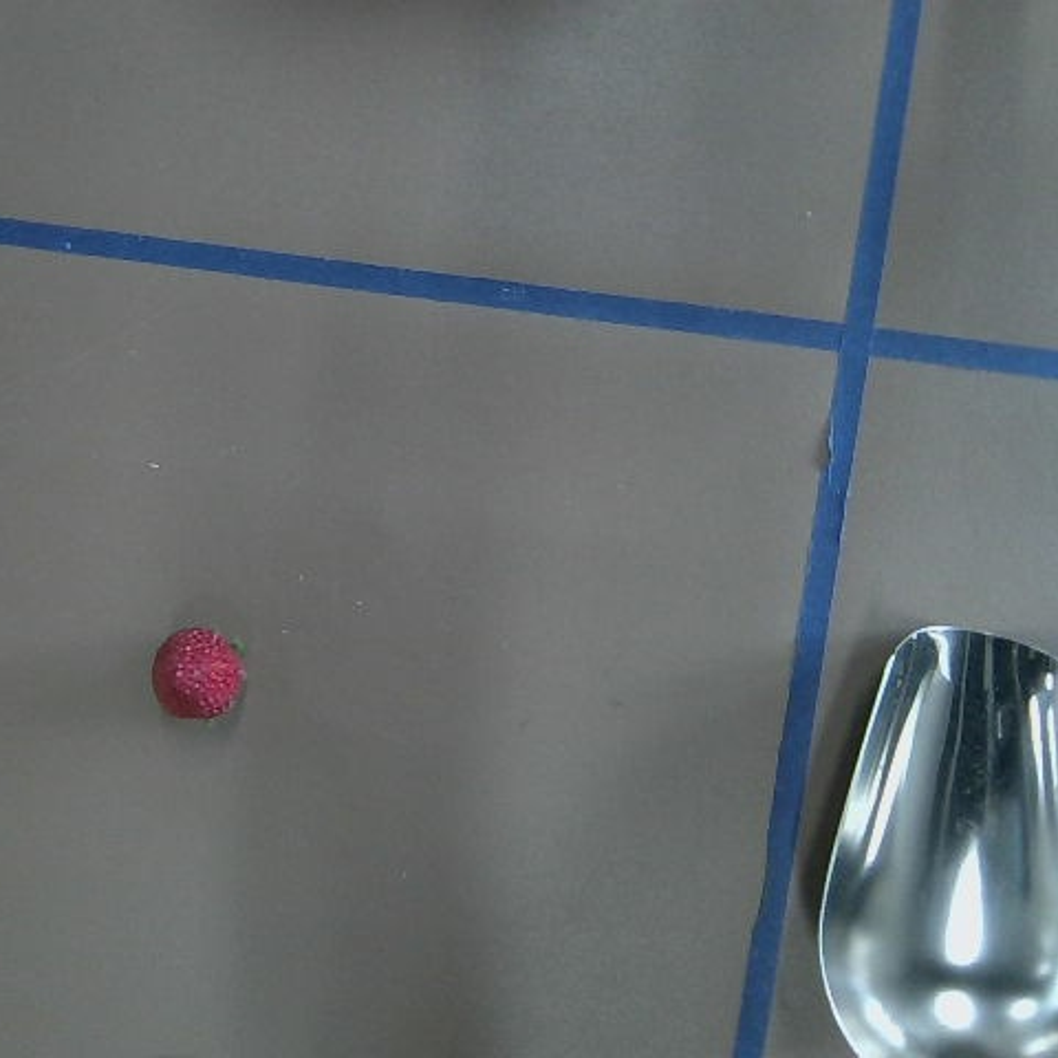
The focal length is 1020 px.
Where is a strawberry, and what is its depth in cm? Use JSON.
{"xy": [199, 673], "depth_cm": 34.5}
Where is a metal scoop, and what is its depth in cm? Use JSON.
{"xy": [975, 913], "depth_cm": 33.1}
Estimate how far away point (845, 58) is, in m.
0.357
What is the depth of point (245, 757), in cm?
37.0
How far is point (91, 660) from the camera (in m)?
0.376
